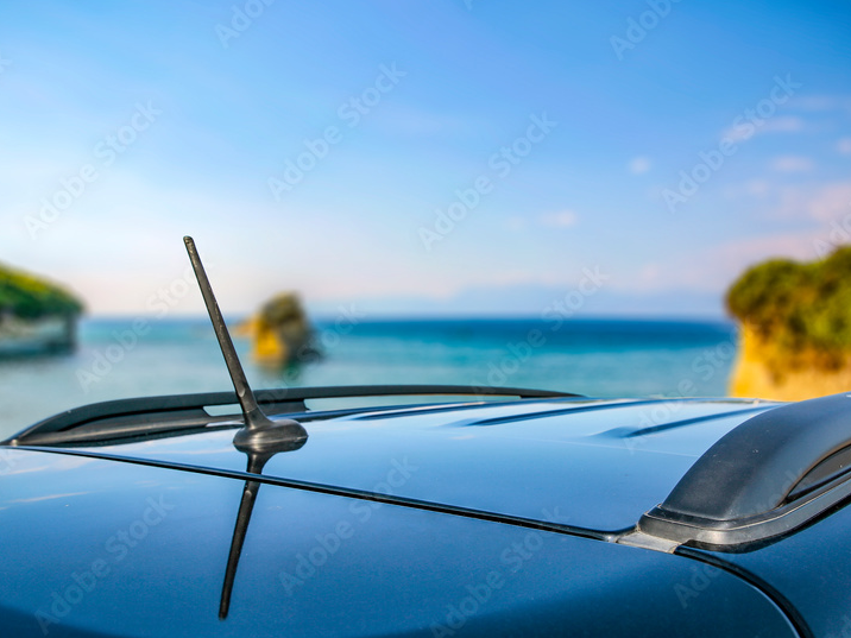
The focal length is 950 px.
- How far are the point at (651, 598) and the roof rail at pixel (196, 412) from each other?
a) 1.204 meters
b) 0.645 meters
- a)
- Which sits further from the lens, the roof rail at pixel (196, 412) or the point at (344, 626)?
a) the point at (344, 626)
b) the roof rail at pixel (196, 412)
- b)
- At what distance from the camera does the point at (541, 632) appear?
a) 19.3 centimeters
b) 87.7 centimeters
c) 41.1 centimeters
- b)
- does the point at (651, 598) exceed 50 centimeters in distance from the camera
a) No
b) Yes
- b)
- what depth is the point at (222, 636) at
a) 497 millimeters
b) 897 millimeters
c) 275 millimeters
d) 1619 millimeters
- b)
